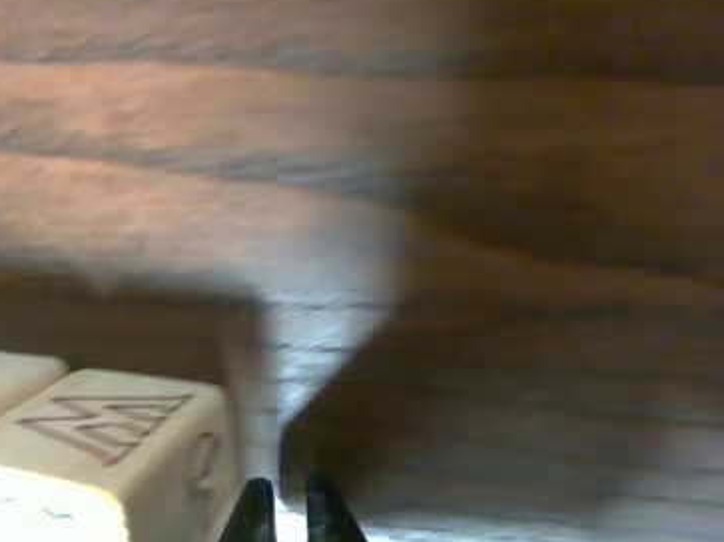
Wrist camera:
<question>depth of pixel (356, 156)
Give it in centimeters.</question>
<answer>Pixel (356, 156) sits 8.4 centimeters from the camera.</answer>
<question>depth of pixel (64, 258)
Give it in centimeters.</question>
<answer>Pixel (64, 258) sits 9.9 centimeters from the camera.</answer>
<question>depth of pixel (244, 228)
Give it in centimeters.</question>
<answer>Pixel (244, 228) sits 9.0 centimeters from the camera.</answer>
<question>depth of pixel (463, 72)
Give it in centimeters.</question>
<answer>Pixel (463, 72) sits 7.8 centimeters from the camera.</answer>
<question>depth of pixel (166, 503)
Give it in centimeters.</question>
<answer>Pixel (166, 503) sits 8.0 centimeters from the camera.</answer>
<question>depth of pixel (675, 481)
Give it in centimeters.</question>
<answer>Pixel (675, 481) sits 8.4 centimeters from the camera.</answer>
